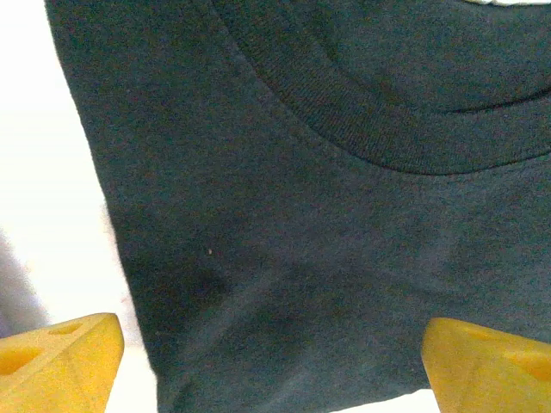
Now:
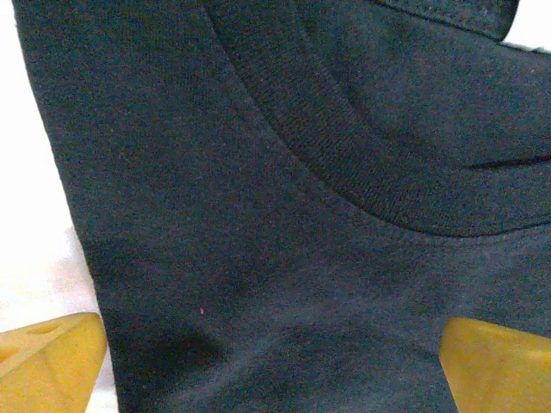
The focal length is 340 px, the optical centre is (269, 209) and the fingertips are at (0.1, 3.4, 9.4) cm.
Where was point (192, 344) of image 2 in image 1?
[204, 283]
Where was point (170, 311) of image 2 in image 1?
[182, 255]
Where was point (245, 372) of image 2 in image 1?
[252, 306]
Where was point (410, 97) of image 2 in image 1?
[381, 50]
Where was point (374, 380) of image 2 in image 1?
[368, 316]
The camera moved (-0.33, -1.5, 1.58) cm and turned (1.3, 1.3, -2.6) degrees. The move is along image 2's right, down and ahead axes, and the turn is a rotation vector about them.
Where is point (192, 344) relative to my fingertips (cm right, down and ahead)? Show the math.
Same point in image 1: (204, 283)
Lens distortion: small
With the camera's turn undone = (204, 283) rotated by (-1.3, -1.3, 2.6) degrees = (192, 288)
Parallax in y = 288 - 344 = -56 px
Pixels from centre = 288 - 209 = 79 px
Depth = (focal length * move down - pixels from centre * move ahead) / parallax = (340 * (-1.5) - 79 * 1.58) / (-56) = (-510 - 124.82) / (-56) = -634.82 / (-56) = 11.3 cm
Right of the camera = (x - centre x) * depth / focal length = (192 - 269) * 11.3 / 340 = -2.6 cm
Down from the camera = (y - centre y) * depth / focal length = (344 - 209) * 11.3 / 340 = 4.5 cm
From the fingertips = (right, down, depth) - fingertips = (-2.6, 4.5, 11.3) - (0.1, 3.4, 9.4) = (-2.7, 1.1, 1.9) cm
Between the fingers? no
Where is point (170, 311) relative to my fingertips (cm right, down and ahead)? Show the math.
Same point in image 1: (182, 255)
Lens distortion: small
With the camera's turn undone = (182, 255) rotated by (-1.3, -1.3, 2.6) degrees = (171, 259)
Parallax in y = 259 - 311 = -52 px
Pixels from centre = 259 - 209 = 50 px
Depth = (focal length * move down - pixels from centre * move ahead) / parallax = (340 * (-1.5) - 50 * 1.58) / (-52) = (-510 - 79) / (-52) = -589 / (-52) = 11.3 cm
Right of the camera = (x - centre x) * depth / focal length = (170 - 269) * 11.3 / 340 = -3.3 cm
Down from the camera = (y - centre y) * depth / focal length = (311 - 209) * 11.3 / 340 = 3.4 cm
From the fingertips = (right, down, depth) - fingertips = (-3.3, 3.4, 11.3) - (0.1, 3.4, 9.4) = (-3.4, 0.0, 1.9) cm
Between the fingers? no
